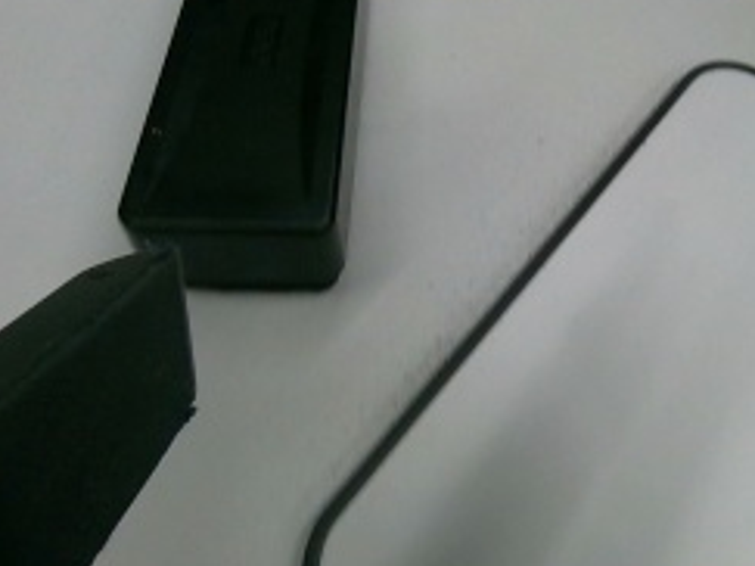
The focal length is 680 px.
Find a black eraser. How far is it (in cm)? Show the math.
Pixel: (250, 91)
Opposite edges: (157, 89), (355, 106)
Apparent size = √((355 - 157)² + (106 - 89)²) = 199 px
True size ≈ 5.0 cm
Depth = focal length · true size / apparent size = 680 · 5.0 / 199 = 17.1 cm
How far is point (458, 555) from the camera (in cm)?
14.0
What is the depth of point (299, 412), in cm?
15.8
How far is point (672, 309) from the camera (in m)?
0.17
